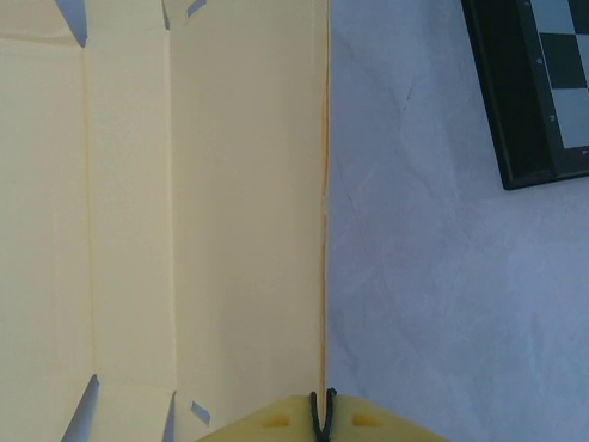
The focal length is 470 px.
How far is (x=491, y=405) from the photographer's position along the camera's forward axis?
11.81 inches

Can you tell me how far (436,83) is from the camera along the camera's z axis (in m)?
0.324

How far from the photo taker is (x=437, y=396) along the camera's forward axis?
11.17 inches

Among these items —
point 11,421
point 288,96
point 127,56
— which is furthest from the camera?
point 127,56

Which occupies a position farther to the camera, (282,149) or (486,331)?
(486,331)

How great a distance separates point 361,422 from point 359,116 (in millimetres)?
239

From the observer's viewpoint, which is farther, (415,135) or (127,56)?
(415,135)

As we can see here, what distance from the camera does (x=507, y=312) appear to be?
1.044ft

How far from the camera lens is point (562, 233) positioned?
354 mm

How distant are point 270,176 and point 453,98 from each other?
24.0 cm

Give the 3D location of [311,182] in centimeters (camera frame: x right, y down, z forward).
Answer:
(0.4, -0.9, 11.5)

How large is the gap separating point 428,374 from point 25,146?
0.814 ft

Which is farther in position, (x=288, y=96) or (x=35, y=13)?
(x=35, y=13)

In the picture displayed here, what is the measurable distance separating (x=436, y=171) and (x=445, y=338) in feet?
0.361

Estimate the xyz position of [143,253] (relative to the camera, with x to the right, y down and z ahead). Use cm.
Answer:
(-6.6, 1.5, 21.0)

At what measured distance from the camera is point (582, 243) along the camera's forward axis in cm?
36.3

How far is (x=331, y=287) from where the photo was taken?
0.267 metres

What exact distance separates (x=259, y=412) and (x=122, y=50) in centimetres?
18.9

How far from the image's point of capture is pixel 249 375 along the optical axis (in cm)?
13.7

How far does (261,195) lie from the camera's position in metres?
0.137

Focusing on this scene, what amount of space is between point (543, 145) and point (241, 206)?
9.74 inches

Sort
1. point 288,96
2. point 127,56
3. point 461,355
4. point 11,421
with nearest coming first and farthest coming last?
point 288,96 → point 11,421 → point 127,56 → point 461,355

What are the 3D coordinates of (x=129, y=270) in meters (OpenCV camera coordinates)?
(-0.073, 0.022, 0.209)
